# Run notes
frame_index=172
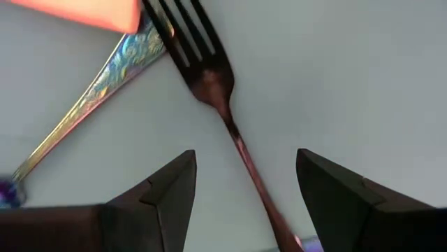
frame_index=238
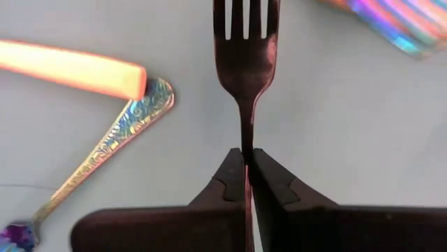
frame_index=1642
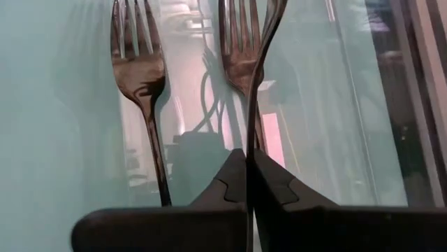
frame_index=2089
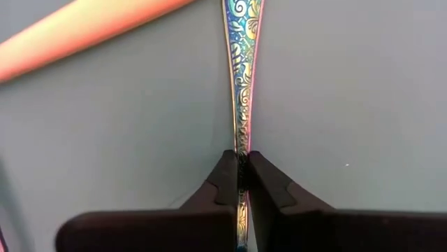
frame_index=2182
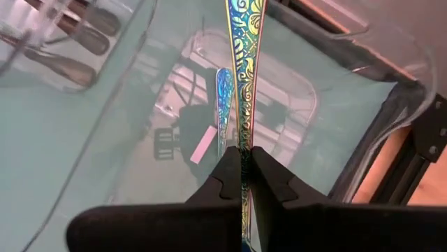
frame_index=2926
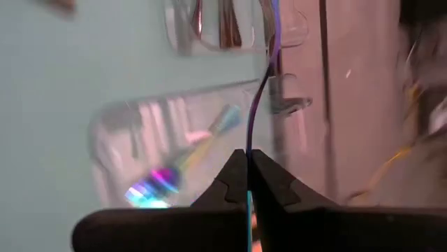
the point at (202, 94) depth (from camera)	34.2 centimetres
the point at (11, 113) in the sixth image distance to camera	23.7 centimetres
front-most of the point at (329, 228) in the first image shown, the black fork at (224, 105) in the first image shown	the point at (329, 228) in the first image shown
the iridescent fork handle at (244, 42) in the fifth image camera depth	9.2 centimetres
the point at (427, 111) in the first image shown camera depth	12.3 centimetres
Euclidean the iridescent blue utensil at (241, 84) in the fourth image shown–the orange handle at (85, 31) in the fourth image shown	6.4 centimetres
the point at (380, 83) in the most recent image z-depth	209.0 centimetres
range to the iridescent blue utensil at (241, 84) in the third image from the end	9.6 centimetres
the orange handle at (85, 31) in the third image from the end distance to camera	8.6 centimetres
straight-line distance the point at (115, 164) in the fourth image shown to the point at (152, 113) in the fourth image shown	2.8 centimetres
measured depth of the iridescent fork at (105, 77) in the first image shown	11.9 centimetres
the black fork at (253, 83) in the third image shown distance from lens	13.3 centimetres
